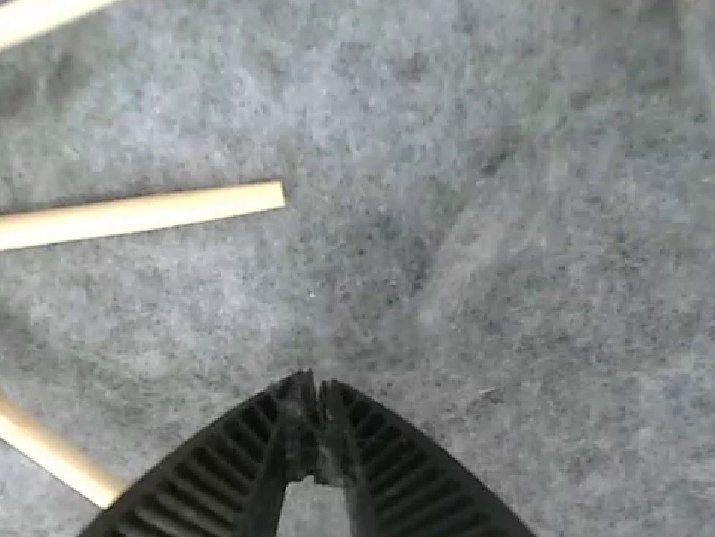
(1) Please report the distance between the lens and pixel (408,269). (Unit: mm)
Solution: Roughly 121 millimeters.
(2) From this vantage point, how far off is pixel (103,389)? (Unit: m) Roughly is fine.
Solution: Roughly 0.13 meters.
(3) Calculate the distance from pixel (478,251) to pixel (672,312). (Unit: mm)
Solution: Roughly 38 millimeters.
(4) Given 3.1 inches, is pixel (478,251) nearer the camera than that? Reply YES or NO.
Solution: NO.
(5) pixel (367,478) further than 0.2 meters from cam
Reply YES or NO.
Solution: NO.
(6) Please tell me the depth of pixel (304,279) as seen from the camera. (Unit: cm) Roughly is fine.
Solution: Roughly 12 centimeters.
